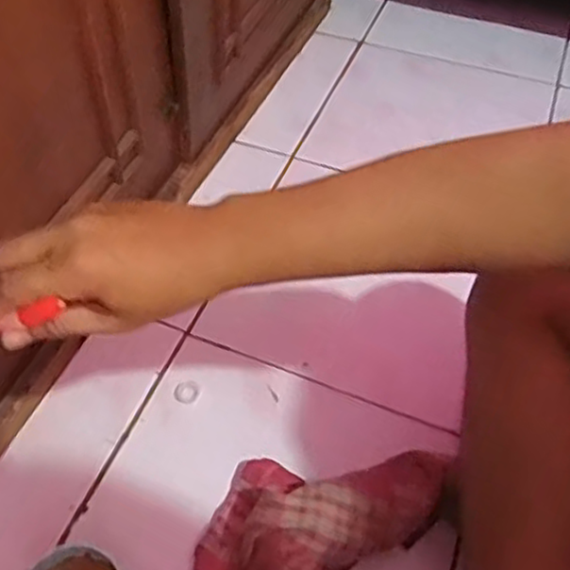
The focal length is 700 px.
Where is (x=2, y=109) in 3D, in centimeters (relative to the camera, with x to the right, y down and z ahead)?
(-21.5, -13.3, 50.8)

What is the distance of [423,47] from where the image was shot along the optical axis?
3.480 feet

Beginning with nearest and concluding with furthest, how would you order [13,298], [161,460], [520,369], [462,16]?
[13,298]
[520,369]
[161,460]
[462,16]

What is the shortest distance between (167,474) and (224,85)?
0.45 metres

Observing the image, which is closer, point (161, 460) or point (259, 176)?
point (161, 460)

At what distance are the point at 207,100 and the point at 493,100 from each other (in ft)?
1.42

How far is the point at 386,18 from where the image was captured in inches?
43.45

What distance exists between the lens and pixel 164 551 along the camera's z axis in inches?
23.55

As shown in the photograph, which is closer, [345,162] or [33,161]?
[33,161]

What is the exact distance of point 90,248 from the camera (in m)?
0.37

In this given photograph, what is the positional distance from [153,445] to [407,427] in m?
0.23

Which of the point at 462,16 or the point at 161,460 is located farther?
the point at 462,16

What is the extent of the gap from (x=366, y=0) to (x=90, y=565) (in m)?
0.95

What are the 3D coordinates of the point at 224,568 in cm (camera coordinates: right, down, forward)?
(-4.8, 21.5, 57.6)

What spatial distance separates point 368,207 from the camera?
39.0 centimetres

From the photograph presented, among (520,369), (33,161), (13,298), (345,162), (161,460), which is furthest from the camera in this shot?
(345,162)

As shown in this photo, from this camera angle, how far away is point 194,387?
68.2 cm

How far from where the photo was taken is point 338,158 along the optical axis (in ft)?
2.88

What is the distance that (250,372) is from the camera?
0.70 m

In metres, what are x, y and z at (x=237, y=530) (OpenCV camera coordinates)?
(-0.040, 0.195, 0.598)

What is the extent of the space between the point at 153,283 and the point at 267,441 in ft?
1.07

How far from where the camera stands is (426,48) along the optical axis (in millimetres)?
1065

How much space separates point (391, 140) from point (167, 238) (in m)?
0.56
